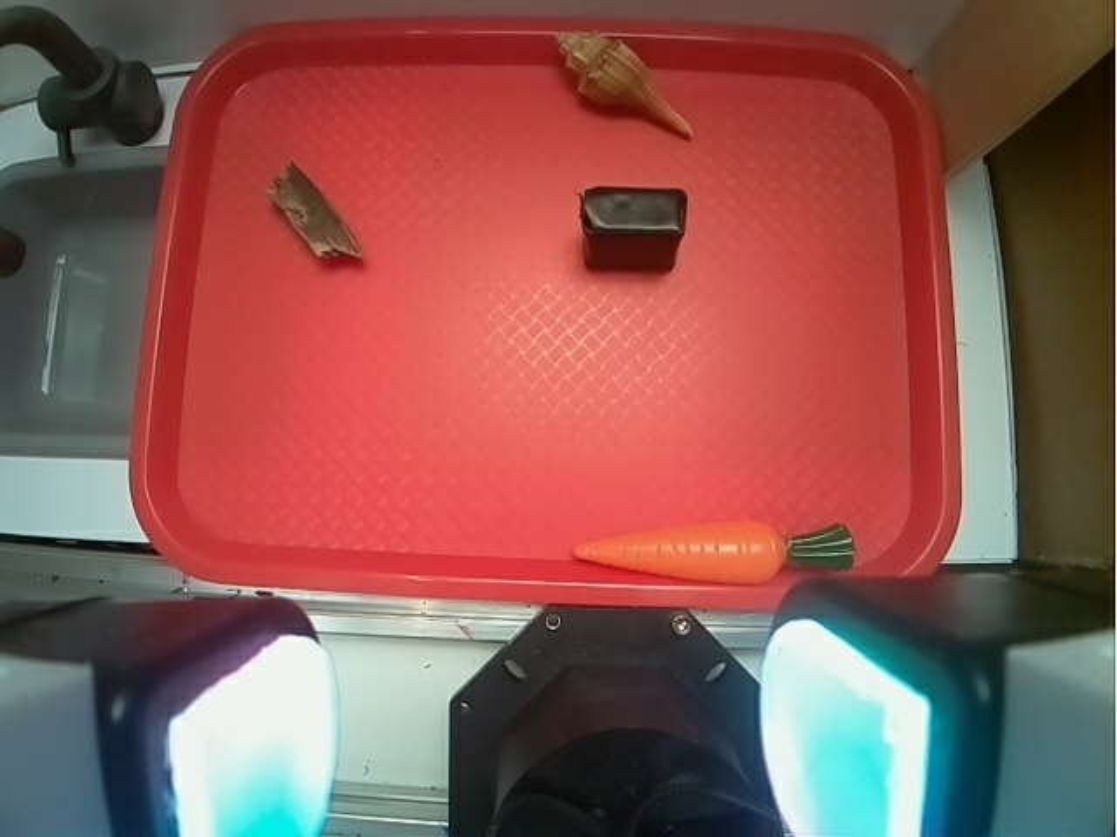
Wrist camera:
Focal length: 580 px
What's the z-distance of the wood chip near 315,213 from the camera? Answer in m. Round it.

0.30 meters

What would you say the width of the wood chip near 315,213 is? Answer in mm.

22 millimeters

